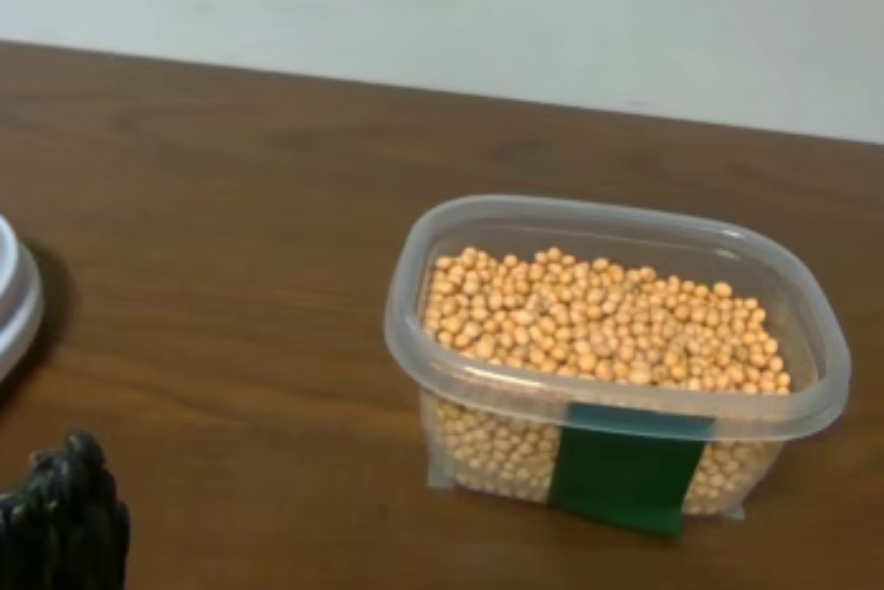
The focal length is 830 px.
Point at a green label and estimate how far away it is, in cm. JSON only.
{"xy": [624, 472], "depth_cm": 27.3}
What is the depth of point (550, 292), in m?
0.324
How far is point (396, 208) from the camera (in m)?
0.467
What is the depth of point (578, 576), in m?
0.278
